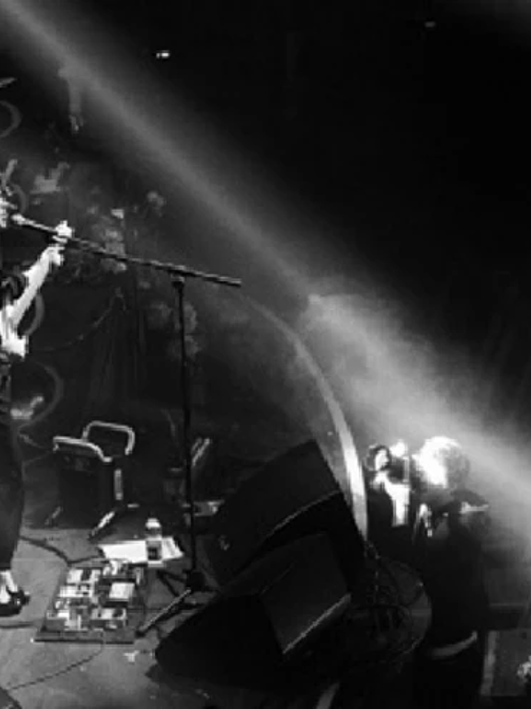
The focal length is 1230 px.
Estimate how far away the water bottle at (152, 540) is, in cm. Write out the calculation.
Endpoints: (152, 517), (155, 563)
Real span ~ 28.3 cm
Apparent span = sqrt((155 - 152)**2 + (563 - 517)**2) = 46 px
Distance = focal length * real span / apparent span = 1230 * 28.3 / 46 = 756.7 cm
